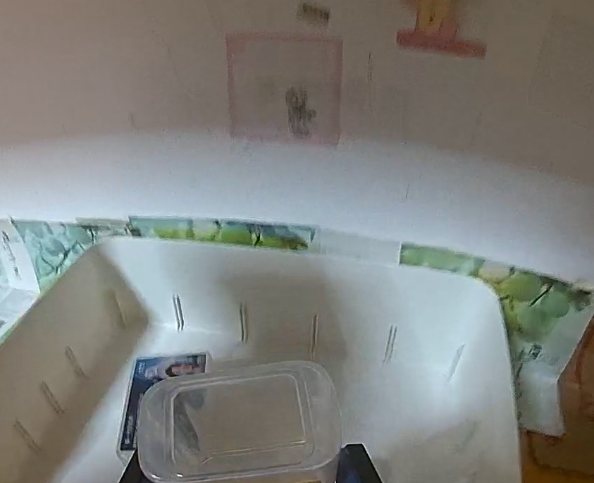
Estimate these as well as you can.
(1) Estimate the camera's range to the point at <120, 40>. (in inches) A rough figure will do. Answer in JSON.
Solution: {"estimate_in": 10}
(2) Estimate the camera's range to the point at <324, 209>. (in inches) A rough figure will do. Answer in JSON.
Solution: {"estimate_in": 12}
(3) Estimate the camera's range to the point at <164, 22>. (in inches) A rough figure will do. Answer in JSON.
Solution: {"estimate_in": 10}
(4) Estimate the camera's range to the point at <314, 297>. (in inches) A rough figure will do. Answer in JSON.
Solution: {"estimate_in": 13}
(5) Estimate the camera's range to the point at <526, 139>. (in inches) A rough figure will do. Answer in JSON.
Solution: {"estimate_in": 9}
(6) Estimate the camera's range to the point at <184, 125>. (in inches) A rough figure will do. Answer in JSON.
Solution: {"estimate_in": 11}
